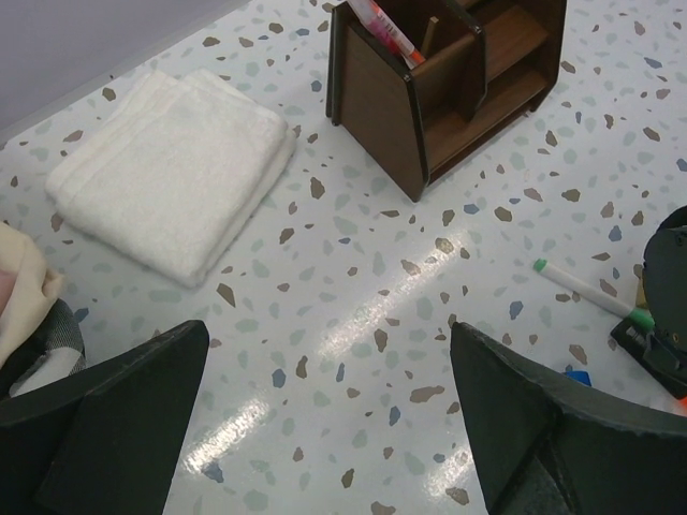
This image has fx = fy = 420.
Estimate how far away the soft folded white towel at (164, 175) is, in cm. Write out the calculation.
True span: about 19.6 cm
Opposite edges: (113, 247), (229, 86)
Span in the image = sqrt((229 - 113)^2 + (247 - 86)^2) = 198 px
Distance from the camera = focal length * true span / span in the image = 420 * 19.6 / 198 = 41.6 cm
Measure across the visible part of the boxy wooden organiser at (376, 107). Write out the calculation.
True span: about 22.9 cm
Opposite edges: (326, 100), (541, 100)
Span in the image = 541 - 326 = 215 px
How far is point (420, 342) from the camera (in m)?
0.376
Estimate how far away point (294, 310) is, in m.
0.383
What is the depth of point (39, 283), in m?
0.238
